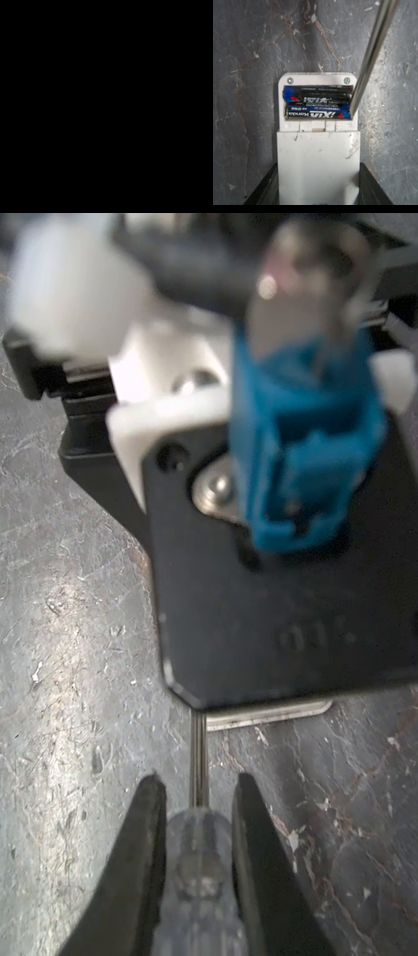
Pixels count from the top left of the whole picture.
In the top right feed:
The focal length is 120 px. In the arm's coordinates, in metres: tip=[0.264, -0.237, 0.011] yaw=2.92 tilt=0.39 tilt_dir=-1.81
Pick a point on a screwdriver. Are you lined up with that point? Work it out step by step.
Screwdriver: pixel (372, 44)
Going straight down, the gripper lands at: (317, 172)
Gap right in the picture: about 0.019 m
Gap up in the picture: about 0.073 m
Picture right, in the arm's axes = (cos(yaw), sin(yaw)) = (cos(2.92), sin(2.92)) = (-0.976, 0.220)
Picture up, in the arm's axes = (-sin(yaw), cos(yaw)) = (-0.220, -0.976)
Move = gap right * picture right + gap up * picture up = 0.019 * (-0.976, 0.220) + 0.073 * (-0.220, -0.976) = (-0.035, -0.067) m
Target = tip + move = (0.264, -0.237) + (-0.035, -0.067) = (0.229, -0.304) m
Length of the move = sqrt((-0.035)^2 + (-0.067)^2) = 0.076 m
Lined up (within 0.02 m)? 0.076 >= 0.02, so no
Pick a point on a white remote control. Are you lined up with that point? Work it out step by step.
White remote control: pixel (318, 156)
Going straight down, the gripper lands at: (317, 172)
Gap right in the picture: about 0.000 m
Gap up in the picture: about 0.018 m
Picture right, in the arm's axes = (cos(yaw), sin(yaw)) = (cos(2.92), sin(2.92)) = (-0.976, 0.220)
Picture up, in the arm's axes = (-sin(yaw), cos(yaw)) = (-0.220, -0.976)
Move = gap right * picture right + gap up * picture up = 0.000 * (-0.976, 0.220) + 0.018 * (-0.220, -0.976) = (-0.004, -0.018) m
Target = tip + move = (0.264, -0.237) + (-0.004, -0.018) = (0.260, -0.255) m
Length of the move = sqrt((-0.004)^2 + (-0.018)^2) = 0.018 m
Lined up (within 0.02 m)? 0.018 < 0.02, so yes
